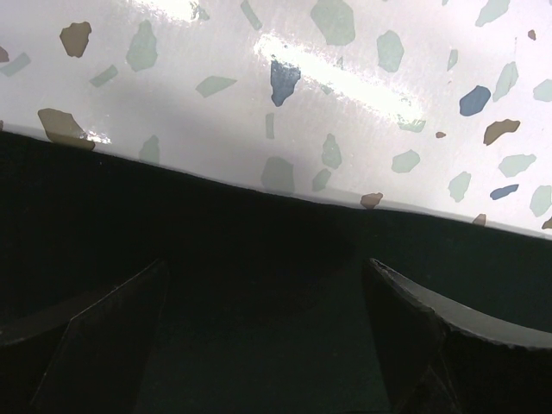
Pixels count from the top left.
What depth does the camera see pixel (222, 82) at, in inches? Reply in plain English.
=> Its depth is about 5.0 inches.
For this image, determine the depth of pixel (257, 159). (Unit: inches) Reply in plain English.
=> It's roughly 5.6 inches from the lens.
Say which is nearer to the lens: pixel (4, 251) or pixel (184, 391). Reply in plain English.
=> The nearer one is pixel (4, 251).
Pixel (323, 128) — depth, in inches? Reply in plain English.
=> It's about 5.6 inches away.
